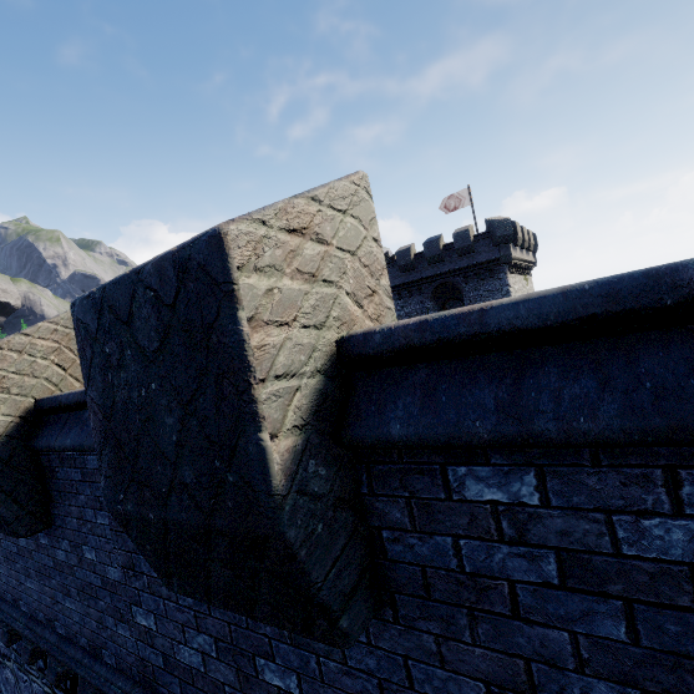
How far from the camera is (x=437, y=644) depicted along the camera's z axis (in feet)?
5.79

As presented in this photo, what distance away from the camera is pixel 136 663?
11.5 feet

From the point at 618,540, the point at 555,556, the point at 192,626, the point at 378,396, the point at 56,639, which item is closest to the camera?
the point at 618,540

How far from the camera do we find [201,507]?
1.74 m

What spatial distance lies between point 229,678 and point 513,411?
2.72 meters

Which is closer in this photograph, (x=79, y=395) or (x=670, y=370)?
(x=670, y=370)

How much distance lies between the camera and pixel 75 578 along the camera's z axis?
4077 millimetres

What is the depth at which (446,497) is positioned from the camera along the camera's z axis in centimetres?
165

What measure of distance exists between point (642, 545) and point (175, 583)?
7.57ft

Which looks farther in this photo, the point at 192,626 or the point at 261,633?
the point at 192,626

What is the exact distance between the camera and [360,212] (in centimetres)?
229

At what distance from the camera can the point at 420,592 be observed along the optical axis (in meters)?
1.78

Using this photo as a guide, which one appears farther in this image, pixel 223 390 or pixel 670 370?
pixel 223 390

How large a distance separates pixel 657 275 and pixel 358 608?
1720mm

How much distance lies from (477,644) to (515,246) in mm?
32678

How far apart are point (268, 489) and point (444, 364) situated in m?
0.84

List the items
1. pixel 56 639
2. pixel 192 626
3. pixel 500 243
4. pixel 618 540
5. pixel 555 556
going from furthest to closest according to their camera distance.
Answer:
pixel 500 243, pixel 56 639, pixel 192 626, pixel 555 556, pixel 618 540

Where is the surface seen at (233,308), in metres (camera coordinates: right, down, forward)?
(-0.42, -0.15, 1.50)

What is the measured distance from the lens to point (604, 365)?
1279mm

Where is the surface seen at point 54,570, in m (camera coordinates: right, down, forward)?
(-3.04, 2.31, 4.39)

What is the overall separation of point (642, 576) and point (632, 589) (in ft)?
0.21

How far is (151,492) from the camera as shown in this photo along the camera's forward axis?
6.45 feet

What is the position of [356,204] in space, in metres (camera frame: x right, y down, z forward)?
(0.06, -0.82, 2.27)
